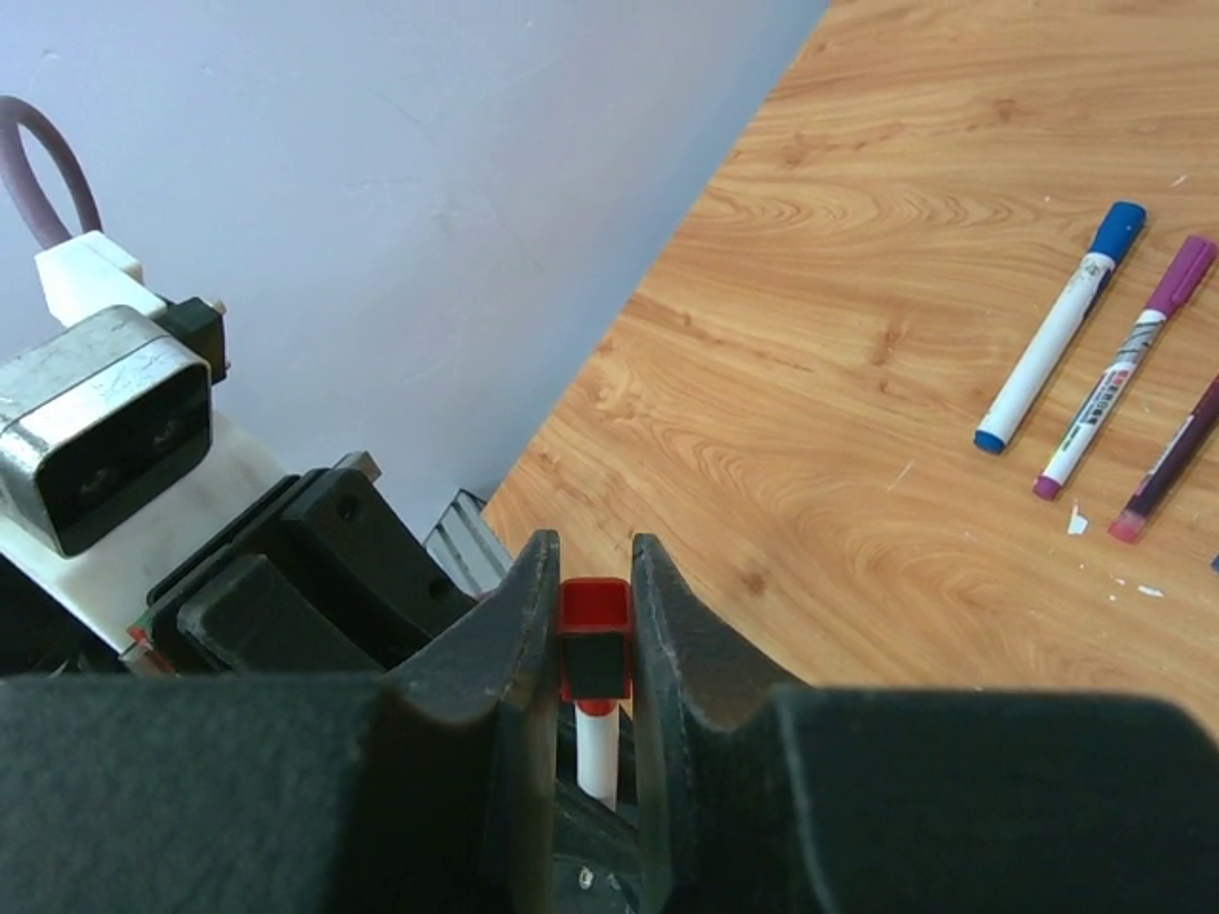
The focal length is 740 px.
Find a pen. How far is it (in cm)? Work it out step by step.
Location: (1195, 256)
Opposite edges: (1045, 497), (1205, 240)
Size in pixels = √((1205 − 1045)² + (497 − 240)²) = 303 px
Physical size ≈ 13.9 cm
Distance from the camera = focal length × physical size ÷ size in pixels = 740 × 13.9 ÷ 303 = 33.9 cm
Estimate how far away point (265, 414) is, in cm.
67.9
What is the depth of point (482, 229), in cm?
70.8
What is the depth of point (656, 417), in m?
0.601
